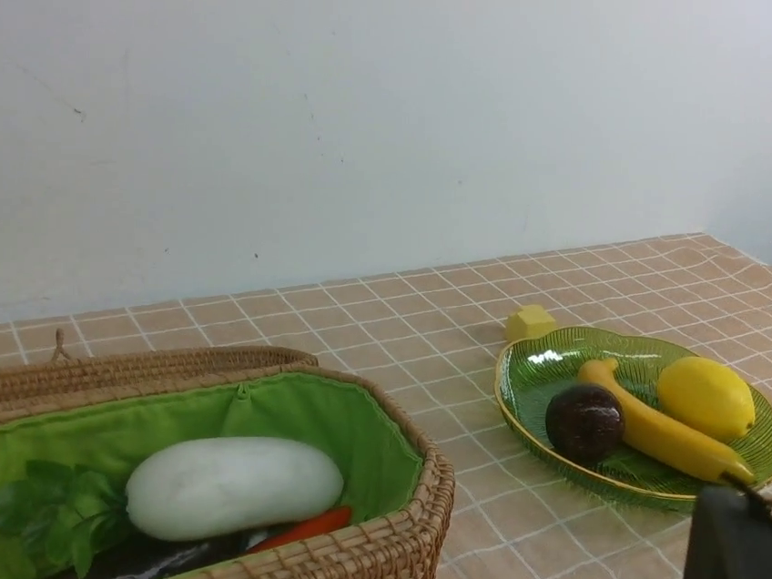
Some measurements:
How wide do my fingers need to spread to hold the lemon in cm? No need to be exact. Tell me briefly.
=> Somewhere near 9 centimetres.
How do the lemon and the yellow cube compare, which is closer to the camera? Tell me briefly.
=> That's the lemon.
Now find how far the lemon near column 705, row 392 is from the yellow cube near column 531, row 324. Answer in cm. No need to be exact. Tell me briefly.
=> ~18 centimetres
